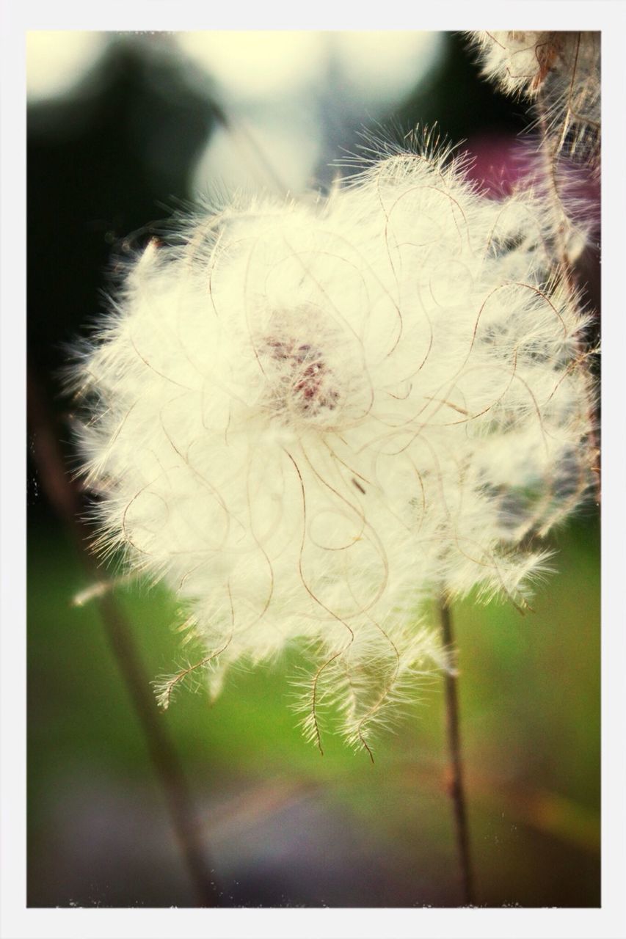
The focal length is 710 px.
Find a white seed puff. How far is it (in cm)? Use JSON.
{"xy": [337, 425], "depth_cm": 8.0}
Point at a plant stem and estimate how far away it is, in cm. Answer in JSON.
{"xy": [122, 651], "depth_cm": 8.3}
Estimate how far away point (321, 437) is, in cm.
8.0
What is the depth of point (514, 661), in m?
0.083
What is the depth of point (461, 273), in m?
0.081
